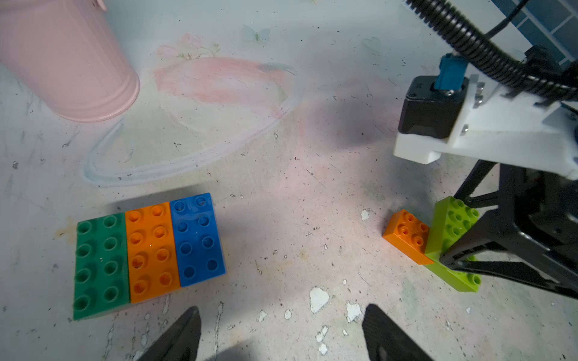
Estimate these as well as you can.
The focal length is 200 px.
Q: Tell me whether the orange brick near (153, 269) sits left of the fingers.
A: yes
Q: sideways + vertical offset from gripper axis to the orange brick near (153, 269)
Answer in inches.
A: Move the gripper 3.7 in left and 1.0 in down.
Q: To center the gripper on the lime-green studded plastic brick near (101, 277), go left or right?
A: Left for the lime-green studded plastic brick near (101, 277).
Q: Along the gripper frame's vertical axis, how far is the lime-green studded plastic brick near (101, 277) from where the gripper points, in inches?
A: It's 0.9 in down.
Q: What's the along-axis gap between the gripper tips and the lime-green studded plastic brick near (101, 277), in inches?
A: Roughly 1.5 in.
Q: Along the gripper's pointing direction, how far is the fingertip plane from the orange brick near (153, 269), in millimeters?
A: Around 45 mm forward.
